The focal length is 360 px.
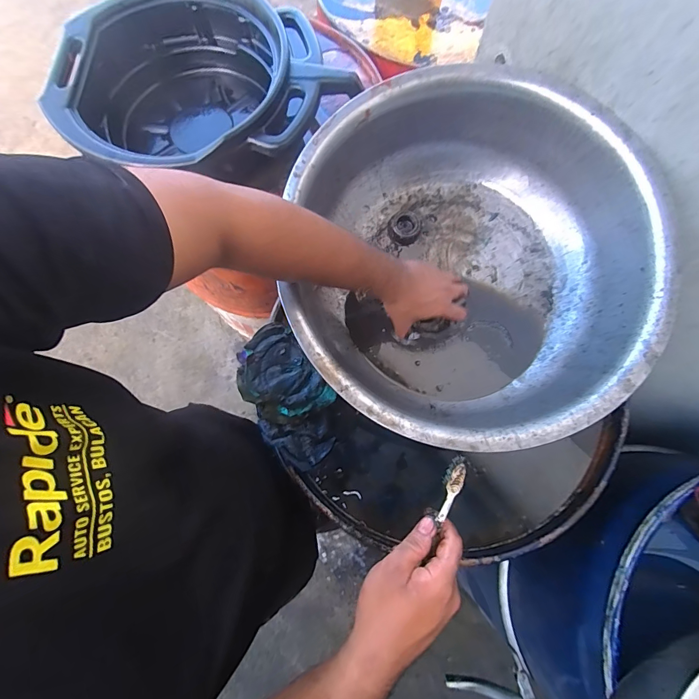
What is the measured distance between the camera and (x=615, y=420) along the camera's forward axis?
0.559 meters

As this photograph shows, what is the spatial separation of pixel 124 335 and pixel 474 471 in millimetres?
1490

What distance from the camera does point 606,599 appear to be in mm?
484

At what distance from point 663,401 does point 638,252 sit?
45.4 centimetres

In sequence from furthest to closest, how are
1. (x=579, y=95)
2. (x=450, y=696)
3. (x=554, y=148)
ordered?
(x=450, y=696) > (x=554, y=148) > (x=579, y=95)

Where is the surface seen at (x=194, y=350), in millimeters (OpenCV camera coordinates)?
(-633, 5, 1474)

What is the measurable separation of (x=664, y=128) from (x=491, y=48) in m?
0.274

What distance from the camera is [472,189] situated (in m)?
0.630

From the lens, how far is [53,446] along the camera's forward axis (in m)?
0.190

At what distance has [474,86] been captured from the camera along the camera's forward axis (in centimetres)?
52.0

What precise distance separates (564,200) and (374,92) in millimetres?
346

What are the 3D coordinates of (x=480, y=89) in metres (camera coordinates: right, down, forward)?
(0.191, -0.377, 0.523)

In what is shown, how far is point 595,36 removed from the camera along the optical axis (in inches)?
18.02

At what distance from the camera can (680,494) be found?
1.664 feet

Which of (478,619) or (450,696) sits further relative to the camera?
(478,619)

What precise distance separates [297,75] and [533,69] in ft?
1.165

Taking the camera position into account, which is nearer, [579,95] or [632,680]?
[632,680]

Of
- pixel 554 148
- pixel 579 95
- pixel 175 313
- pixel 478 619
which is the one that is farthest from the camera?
pixel 175 313

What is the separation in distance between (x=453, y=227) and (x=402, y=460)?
17.24 inches

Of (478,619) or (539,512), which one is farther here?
(478,619)

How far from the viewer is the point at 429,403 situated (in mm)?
540

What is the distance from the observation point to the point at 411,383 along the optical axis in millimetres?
562

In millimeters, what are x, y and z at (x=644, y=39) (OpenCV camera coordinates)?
(347, -365, 424)
